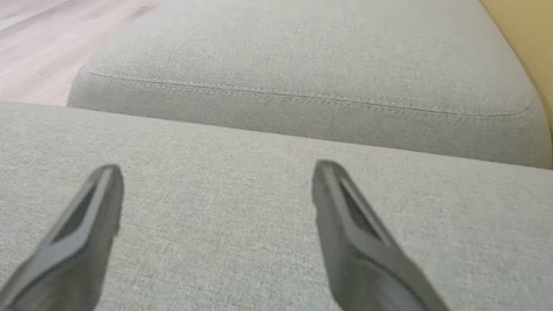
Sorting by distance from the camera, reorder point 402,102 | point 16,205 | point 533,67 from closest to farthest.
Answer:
point 16,205 < point 402,102 < point 533,67

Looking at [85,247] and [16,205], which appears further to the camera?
[16,205]

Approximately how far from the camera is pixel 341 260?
88 mm

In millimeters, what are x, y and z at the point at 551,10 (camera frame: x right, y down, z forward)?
(327, -175, 603)

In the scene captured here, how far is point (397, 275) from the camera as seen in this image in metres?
0.079

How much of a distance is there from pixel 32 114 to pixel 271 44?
0.288m

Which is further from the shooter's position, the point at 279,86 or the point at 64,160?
the point at 279,86

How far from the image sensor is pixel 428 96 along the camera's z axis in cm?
50.0

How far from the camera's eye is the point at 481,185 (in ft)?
0.998

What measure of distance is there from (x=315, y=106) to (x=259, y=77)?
7.0 centimetres

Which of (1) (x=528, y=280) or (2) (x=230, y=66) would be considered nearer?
(1) (x=528, y=280)

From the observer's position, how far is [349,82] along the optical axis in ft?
1.673

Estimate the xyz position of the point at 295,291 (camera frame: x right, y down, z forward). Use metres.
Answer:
(0.007, 0.059, 0.209)

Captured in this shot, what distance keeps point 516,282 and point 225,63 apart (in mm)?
387

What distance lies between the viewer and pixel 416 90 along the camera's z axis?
504mm

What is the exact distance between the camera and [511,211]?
279mm

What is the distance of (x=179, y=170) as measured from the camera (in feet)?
0.969

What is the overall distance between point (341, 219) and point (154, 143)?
25.8 cm

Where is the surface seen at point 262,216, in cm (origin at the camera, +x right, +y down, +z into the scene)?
(-0.8, 3.3, 25.5)

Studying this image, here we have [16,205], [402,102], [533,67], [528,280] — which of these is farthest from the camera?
[533,67]

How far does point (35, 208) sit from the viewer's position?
9.81 inches

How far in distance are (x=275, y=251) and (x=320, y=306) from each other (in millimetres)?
38

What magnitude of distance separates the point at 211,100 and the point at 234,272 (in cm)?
32.7
